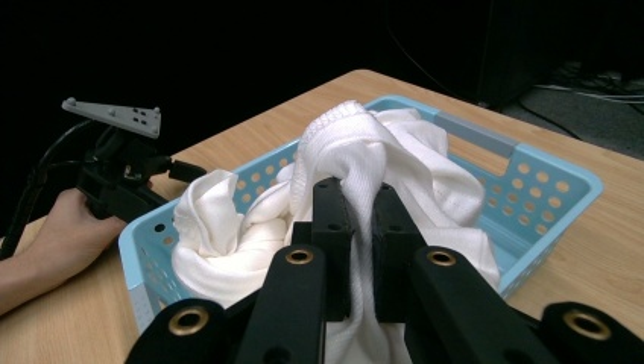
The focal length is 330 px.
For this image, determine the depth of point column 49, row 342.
28.0 cm
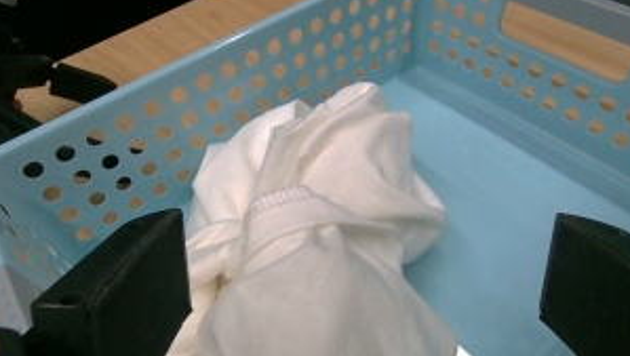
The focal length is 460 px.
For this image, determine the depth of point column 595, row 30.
23.5 cm
